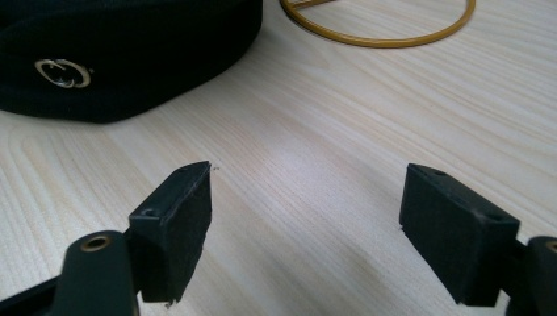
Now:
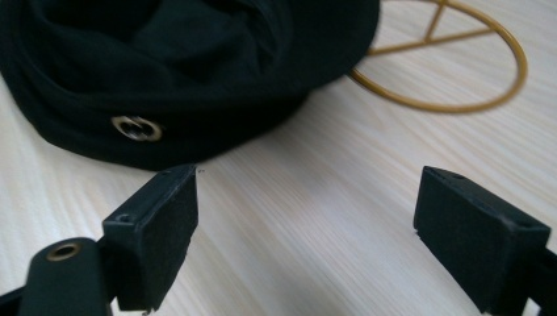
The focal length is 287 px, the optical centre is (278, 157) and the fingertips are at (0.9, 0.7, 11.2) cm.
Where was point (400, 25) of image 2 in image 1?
out of view
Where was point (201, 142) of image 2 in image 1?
[137, 89]
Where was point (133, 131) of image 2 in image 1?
[58, 76]
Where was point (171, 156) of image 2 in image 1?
[106, 104]
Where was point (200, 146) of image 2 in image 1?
[137, 93]
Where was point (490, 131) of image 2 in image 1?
[440, 61]
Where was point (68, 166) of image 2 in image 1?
[5, 127]
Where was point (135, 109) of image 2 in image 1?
[56, 48]
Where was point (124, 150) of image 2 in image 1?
[56, 102]
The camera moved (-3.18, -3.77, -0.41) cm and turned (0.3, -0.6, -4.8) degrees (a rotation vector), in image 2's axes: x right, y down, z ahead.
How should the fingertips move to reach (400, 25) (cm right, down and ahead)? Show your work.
Same point in image 1: out of view, so can't triangulate
Estimated depth: about 26.5 cm
Right of the camera: about 11.4 cm
Down from the camera: about -12.3 cm
From the fingertips = (right, down, depth) - fingertips = (11.4, -12.3, 26.5) - (0.9, 0.7, 11.2) = (10.5, -13.0, 15.3) cm
Between the fingers? no
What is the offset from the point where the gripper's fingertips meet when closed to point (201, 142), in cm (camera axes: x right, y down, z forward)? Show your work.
Same point in image 1: (137, 89)
Lens distortion: small
Corrected for the turn = (137, 89) rotated by (-0.3, 0.6, 4.8) degrees = (147, 80)
Parallax in y = 80 - 142 = -62 px
Pixels from centre = 80 - 157 = -77 px
Depth = (focal length * move down - pixels from centre * move ahead) / parallax = (287 * (-3.77) - (-77) * (-0.41)) / (-62) = (-1081.99 - 31.57) / (-62) = -1113.56 / (-62) = 18.0 cm
Right of the camera = (x - centre x) * depth / focal length = (201 - 278) * 18.0 / 287 = -4.8 cm
Down from the camera = (y - centre y) * depth / focal length = (142 - 157) * 18.0 / 287 = -0.9 cm
From the fingertips = (right, down, depth) - fingertips = (-4.8, -0.9, 18.0) - (0.9, 0.7, 11.2) = (-5.7, -1.6, 6.8) cm
Between the fingers? no
